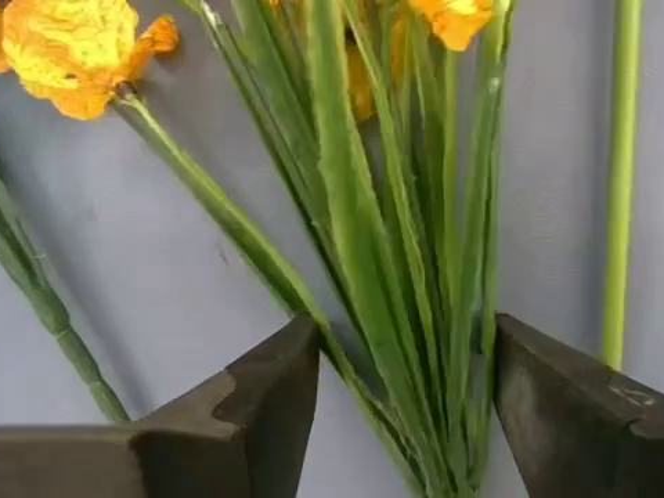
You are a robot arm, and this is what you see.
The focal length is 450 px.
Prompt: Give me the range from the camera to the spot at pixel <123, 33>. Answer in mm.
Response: 91mm

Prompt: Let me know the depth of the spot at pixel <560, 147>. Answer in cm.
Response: 9.1cm

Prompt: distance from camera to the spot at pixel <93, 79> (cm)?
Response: 9.2cm

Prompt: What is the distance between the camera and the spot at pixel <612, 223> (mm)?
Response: 91mm

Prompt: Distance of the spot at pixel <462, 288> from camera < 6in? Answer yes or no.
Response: yes

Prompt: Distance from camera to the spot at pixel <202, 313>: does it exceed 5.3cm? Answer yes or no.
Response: yes

